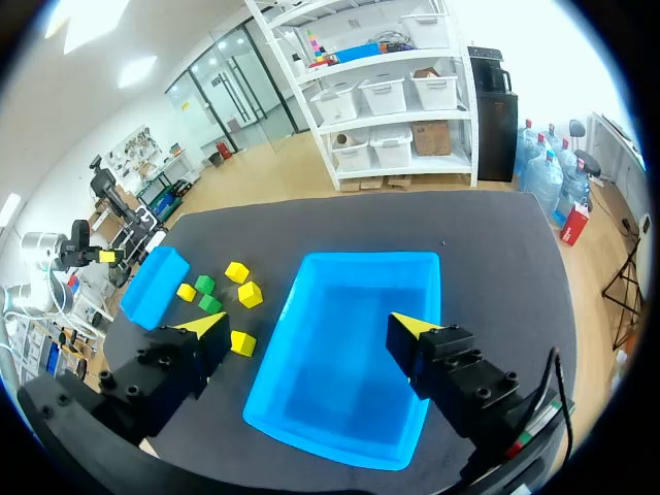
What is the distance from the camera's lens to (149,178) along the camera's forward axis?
3.193 m

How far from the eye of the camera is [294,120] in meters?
3.158

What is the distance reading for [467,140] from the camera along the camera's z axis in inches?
47.01

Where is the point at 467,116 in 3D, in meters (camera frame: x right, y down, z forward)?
(0.880, -0.731, 0.888)

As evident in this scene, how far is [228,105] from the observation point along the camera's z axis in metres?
3.200

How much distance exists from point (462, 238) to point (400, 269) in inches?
5.61

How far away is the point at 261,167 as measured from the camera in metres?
2.877

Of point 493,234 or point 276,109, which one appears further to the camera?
point 276,109

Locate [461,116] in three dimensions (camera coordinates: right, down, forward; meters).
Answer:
(0.844, -0.731, 0.908)

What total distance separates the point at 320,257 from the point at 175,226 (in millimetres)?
803

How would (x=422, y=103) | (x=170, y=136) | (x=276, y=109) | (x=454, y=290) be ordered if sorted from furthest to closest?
1. (x=170, y=136)
2. (x=276, y=109)
3. (x=422, y=103)
4. (x=454, y=290)

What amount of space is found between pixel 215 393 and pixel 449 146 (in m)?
1.749

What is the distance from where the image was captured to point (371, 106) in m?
1.163

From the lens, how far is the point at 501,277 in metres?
0.220

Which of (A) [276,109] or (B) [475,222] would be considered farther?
(A) [276,109]

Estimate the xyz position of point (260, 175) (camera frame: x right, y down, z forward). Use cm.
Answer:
(-73.2, -84.6, 268.3)

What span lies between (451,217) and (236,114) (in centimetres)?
414.7

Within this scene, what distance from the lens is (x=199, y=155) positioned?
4162mm

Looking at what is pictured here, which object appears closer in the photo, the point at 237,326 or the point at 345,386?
the point at 345,386

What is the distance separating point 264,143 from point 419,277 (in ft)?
13.237

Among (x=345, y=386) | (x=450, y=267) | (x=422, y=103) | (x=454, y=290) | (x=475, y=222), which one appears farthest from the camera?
(x=422, y=103)

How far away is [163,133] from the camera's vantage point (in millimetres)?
3279

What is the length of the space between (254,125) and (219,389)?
4.054m
